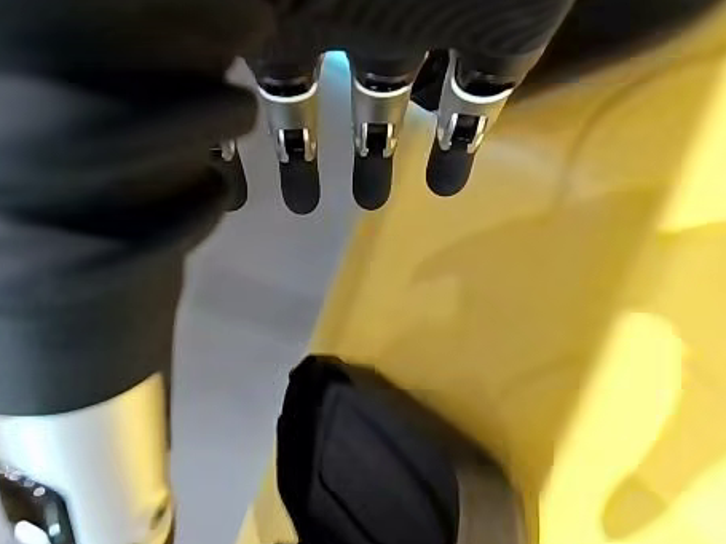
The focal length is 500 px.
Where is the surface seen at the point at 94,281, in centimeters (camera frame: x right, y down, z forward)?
(-3.0, 0.1, 5.5)

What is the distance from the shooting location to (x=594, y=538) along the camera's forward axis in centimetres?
19.4

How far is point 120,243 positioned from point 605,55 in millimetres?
285

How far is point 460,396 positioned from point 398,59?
0.699ft

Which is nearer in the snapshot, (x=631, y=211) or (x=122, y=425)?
(x=122, y=425)

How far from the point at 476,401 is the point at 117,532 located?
22.9 cm

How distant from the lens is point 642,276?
214mm

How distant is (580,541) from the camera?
0.650ft

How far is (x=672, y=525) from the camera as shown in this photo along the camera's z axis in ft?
0.560

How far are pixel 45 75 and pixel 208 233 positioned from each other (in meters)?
0.025

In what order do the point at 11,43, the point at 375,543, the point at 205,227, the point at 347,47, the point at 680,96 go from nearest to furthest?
1. the point at 11,43
2. the point at 205,227
3. the point at 347,47
4. the point at 680,96
5. the point at 375,543

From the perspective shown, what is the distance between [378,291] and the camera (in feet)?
1.426

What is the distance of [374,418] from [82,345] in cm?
29.9

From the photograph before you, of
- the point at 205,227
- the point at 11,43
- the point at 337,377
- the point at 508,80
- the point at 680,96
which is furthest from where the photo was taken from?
the point at 337,377

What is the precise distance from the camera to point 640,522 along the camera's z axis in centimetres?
18.0

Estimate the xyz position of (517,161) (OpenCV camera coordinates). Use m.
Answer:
(0.095, -0.068, 0.315)

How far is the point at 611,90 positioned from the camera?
0.265 meters

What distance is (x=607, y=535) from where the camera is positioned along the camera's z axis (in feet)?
0.621

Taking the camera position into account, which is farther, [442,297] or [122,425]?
[442,297]

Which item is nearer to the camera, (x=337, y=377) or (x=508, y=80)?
(x=508, y=80)

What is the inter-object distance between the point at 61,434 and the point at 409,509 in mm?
264

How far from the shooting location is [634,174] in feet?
0.769

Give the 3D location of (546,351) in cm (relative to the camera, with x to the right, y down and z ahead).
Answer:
(8.9, 3.9, 24.6)
